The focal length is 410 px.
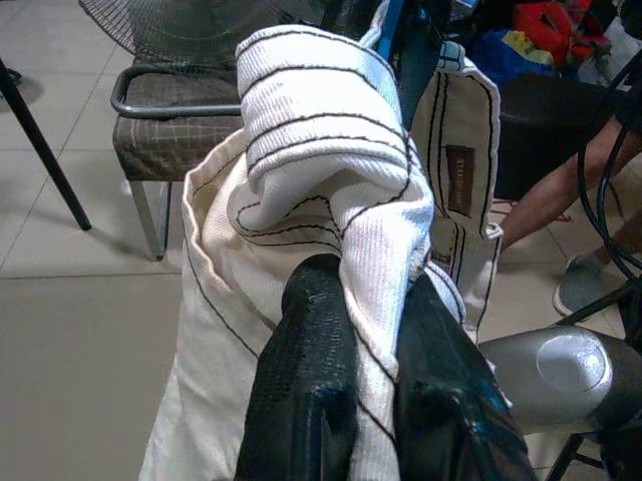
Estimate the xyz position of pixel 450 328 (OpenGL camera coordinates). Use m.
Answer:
(0.020, -0.013, -0.063)

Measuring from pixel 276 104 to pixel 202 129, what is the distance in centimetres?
84.4

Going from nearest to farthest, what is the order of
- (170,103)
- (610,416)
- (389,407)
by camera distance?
(389,407)
(610,416)
(170,103)

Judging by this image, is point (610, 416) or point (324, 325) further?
point (610, 416)

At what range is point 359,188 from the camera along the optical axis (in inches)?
2.75

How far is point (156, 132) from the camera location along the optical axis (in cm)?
82.4

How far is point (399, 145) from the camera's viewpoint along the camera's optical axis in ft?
0.229

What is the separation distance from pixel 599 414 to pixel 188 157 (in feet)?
2.661

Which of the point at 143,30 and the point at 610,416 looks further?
the point at 143,30

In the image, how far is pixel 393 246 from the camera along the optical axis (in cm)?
6.6

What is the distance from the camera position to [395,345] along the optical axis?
0.209 feet

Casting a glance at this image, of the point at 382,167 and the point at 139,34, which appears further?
the point at 139,34

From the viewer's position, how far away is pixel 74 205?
101.4 centimetres

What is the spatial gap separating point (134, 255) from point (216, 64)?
530 millimetres

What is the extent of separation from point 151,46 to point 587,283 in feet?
4.309

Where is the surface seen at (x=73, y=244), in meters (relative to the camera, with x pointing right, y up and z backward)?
(-0.661, -0.002, -1.061)

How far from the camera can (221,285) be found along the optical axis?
4.93 inches

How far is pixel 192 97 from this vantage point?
899 millimetres

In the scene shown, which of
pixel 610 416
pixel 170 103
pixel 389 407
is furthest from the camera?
pixel 170 103

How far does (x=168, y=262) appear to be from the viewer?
105.9 cm

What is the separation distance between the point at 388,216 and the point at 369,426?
3.3cm

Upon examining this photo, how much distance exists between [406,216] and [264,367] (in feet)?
0.108

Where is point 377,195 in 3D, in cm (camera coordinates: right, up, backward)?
(0.9, 0.8, -6.9)
